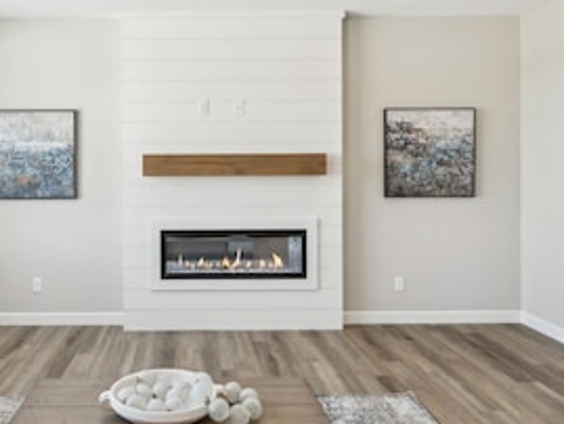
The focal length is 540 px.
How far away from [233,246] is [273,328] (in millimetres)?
731

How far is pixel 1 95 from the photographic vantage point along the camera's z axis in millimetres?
4170

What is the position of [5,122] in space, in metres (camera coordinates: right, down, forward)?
(-2.34, -0.75, 4.18)

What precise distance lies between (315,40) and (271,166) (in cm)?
110

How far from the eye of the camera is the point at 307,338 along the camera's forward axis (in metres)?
4.47

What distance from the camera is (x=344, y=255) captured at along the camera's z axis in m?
4.83

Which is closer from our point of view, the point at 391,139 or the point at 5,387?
the point at 5,387

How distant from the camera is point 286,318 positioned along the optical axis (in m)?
4.64

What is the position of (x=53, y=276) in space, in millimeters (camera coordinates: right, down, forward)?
(-1960, 540, 4414)

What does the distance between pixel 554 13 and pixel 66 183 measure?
4123mm

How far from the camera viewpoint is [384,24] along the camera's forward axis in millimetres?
4699

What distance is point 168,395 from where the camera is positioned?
2052 mm

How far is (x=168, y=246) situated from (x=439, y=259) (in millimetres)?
2299

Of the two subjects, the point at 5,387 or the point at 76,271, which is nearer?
the point at 5,387

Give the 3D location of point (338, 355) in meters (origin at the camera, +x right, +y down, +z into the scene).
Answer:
(0.35, 0.99, 4.13)

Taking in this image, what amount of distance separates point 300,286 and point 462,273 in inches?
56.0

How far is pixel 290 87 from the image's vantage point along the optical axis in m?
4.46

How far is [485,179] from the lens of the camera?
4992mm

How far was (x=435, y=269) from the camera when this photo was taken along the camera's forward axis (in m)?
5.00

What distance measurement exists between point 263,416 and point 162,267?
98.1 inches
